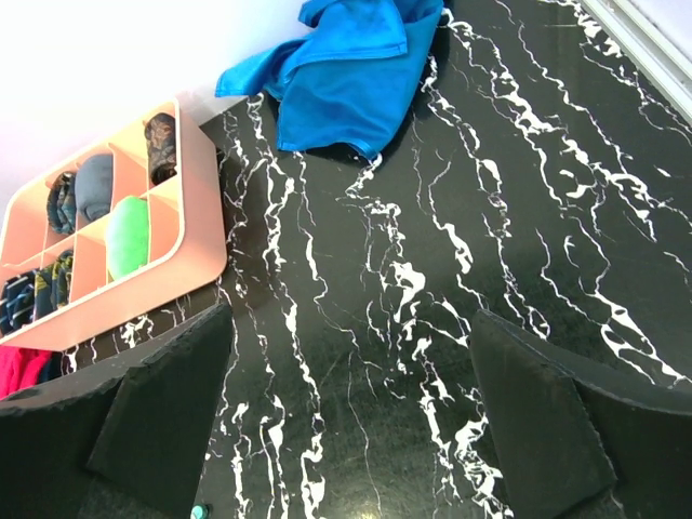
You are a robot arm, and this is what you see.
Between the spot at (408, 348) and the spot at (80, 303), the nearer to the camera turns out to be the spot at (408, 348).
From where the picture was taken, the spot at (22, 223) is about 58.3 cm away.
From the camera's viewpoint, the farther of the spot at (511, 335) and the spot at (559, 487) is the spot at (511, 335).
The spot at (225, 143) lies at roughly 57.1 cm from the camera.
